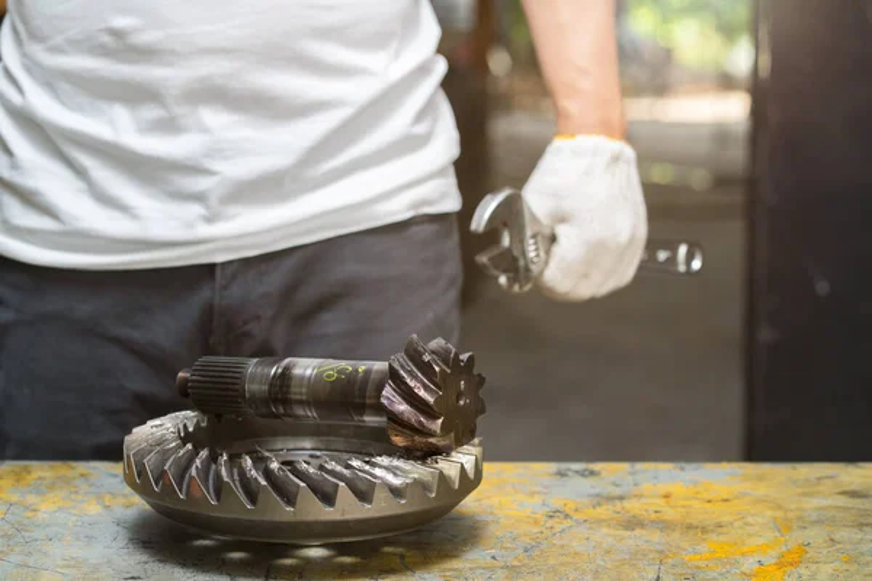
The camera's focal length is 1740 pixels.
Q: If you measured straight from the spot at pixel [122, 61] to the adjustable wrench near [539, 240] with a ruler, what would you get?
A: roughly 0.4 m
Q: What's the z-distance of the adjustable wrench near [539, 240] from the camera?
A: roughly 1.7 m
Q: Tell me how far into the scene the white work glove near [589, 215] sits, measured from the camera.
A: roughly 1.7 m
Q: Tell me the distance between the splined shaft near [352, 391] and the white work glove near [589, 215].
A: roughly 0.5 m
